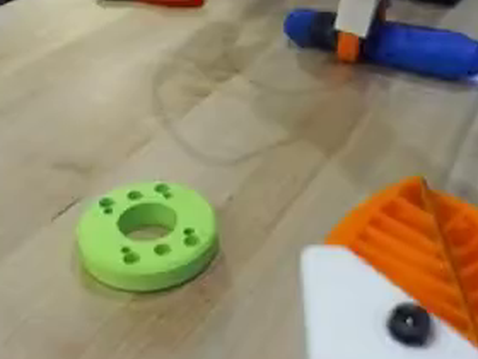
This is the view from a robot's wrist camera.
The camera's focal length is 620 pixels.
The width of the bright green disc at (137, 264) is 8.4 cm.
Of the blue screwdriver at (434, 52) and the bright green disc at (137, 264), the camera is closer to the bright green disc.
